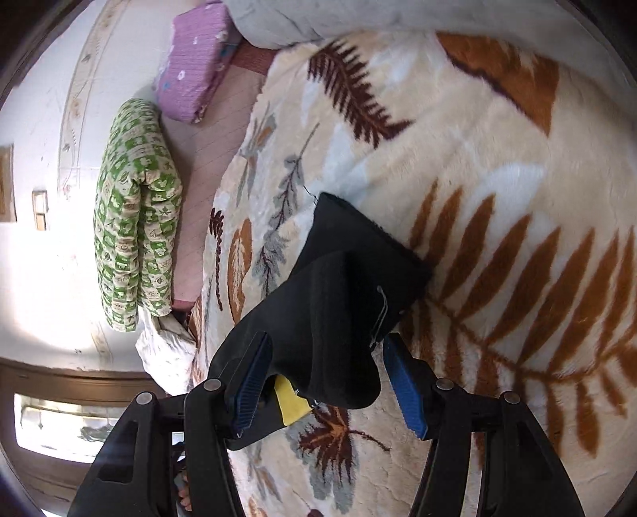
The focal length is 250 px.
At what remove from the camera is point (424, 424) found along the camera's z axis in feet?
0.207

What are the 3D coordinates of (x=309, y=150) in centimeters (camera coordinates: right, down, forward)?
(-1.4, -11.3, 20.4)

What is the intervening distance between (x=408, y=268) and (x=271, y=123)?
293 mm

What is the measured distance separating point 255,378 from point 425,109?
6.46 inches

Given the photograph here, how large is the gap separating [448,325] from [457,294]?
0.57 inches

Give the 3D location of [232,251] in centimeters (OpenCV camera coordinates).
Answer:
(-14.6, -3.6, 37.0)

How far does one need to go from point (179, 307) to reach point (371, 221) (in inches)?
27.22

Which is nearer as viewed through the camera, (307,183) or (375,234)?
(375,234)

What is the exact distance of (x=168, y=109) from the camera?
0.322 metres

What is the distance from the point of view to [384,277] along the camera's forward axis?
12.0cm

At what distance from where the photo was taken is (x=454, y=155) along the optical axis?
0.100 m

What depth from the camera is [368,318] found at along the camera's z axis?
130 mm

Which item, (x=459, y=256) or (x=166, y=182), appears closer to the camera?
(x=459, y=256)

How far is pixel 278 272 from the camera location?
0.240m

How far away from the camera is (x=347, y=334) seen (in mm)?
114

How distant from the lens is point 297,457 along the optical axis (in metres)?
0.204

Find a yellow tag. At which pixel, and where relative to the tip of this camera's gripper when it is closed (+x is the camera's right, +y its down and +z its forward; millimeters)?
(291, 402), offset (-32, 82, 73)
